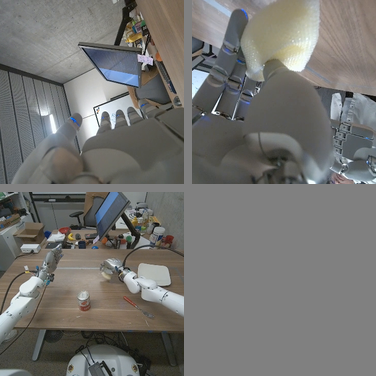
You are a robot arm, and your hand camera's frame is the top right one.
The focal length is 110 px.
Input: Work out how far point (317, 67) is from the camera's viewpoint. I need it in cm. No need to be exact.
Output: 38
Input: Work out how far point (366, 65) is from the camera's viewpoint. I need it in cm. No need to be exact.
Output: 29
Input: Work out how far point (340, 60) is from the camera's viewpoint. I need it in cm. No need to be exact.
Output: 29
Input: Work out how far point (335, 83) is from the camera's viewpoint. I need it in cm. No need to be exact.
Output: 57
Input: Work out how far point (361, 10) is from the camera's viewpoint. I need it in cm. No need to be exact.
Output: 14
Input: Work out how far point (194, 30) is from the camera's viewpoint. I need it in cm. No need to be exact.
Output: 27
